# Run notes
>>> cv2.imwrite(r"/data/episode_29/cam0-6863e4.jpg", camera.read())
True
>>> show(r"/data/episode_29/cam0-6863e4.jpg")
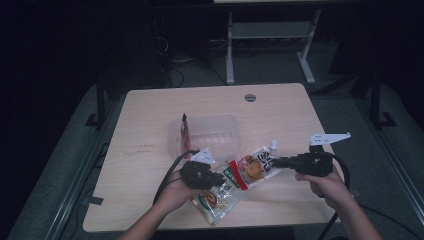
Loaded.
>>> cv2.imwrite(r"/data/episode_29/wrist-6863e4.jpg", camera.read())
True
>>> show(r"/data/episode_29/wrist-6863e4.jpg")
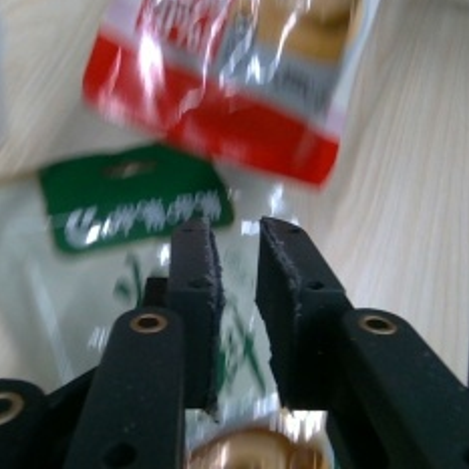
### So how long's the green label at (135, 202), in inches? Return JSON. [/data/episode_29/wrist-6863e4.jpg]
{"answer_in": 2.8}

